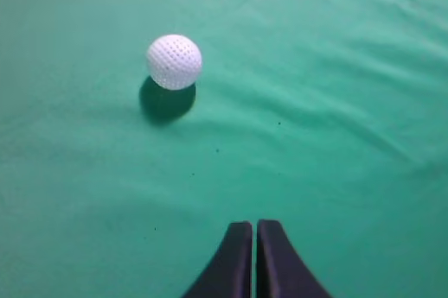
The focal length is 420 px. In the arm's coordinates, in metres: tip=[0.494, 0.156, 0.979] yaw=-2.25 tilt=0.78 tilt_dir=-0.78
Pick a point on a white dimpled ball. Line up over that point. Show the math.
White dimpled ball: at (174, 57)
Going straight down, the gripper lands at: (228, 294)
Offset right in the image ≈ -0.043 m
Offset up in the image ≈ 0.148 m
Image right, in the arm's axes = (cos(yaw), sin(yaw)) = (cos(-2.25), sin(-2.25)) = (-0.628, -0.778)
Image up, in the arm's axes = (-sin(yaw), cos(yaw)) = (0.778, -0.628)
Move = offset right × image right + offset up × image up = -0.043 × (-0.628, -0.778) + 0.148 × (0.778, -0.628) = (0.142, -0.059) m
Target = tip + move = (0.494, 0.156) + (0.142, -0.059) = (0.636, 0.097) m
Distance to move = √(0.142² + (-0.059)²) = 0.154 m
Lined up already (within 0.02 m)? 0.154 ≥ 0.02, so no
